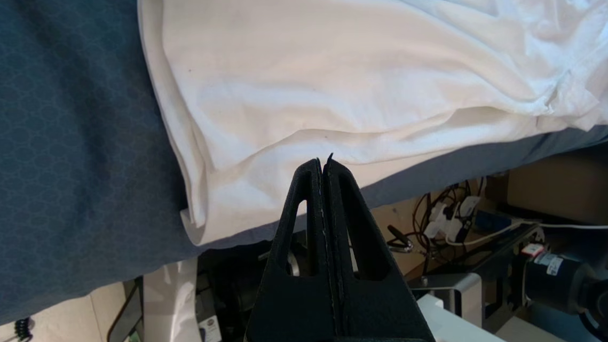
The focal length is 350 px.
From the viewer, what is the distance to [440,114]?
0.30 m

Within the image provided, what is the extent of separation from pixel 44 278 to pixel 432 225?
1.22 m

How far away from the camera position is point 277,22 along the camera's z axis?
199 millimetres

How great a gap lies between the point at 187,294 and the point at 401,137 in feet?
1.53

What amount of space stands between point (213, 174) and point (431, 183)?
28.2 centimetres

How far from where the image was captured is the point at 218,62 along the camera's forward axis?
183 millimetres

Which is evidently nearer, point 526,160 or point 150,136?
point 150,136

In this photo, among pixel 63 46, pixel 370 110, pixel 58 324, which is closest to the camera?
pixel 63 46

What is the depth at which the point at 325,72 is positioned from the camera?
0.23 metres

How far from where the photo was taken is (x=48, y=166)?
161 millimetres

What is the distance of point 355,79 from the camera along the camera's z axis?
247 millimetres

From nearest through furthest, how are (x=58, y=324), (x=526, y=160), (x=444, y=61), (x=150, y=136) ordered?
(x=150, y=136)
(x=444, y=61)
(x=526, y=160)
(x=58, y=324)

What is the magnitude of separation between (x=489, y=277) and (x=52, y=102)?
22.55 inches

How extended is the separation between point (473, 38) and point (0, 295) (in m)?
0.38

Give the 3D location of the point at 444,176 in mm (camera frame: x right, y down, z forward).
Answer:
(161, 7, 403)

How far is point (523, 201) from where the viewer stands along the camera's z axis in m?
1.30

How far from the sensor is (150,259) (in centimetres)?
22.3

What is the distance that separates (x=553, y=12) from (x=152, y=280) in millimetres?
646

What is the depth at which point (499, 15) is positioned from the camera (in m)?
0.34

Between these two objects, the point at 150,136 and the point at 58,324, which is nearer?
the point at 150,136

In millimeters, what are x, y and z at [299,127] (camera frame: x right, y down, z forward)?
(-3, -28, 222)

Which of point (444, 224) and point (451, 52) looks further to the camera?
point (444, 224)

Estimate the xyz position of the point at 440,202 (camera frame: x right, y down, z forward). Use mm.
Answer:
(473, 110, 1218)
